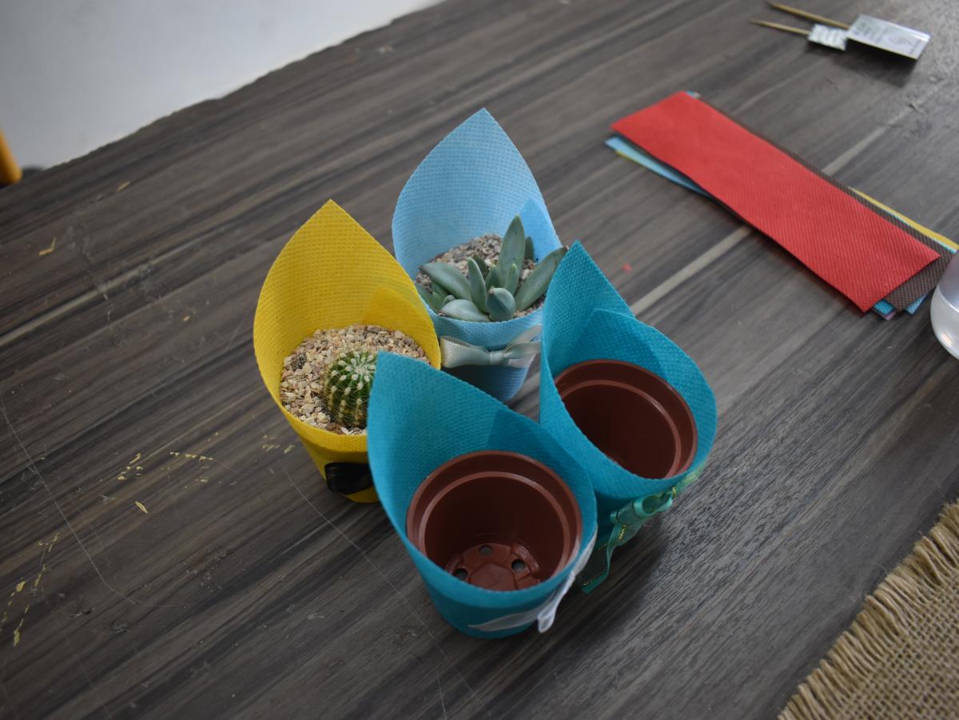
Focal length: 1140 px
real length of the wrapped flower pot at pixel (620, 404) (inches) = 4.6
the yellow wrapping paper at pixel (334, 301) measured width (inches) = 3.0
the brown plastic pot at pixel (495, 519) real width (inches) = 2.7
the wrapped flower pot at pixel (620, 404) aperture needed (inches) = 2.7
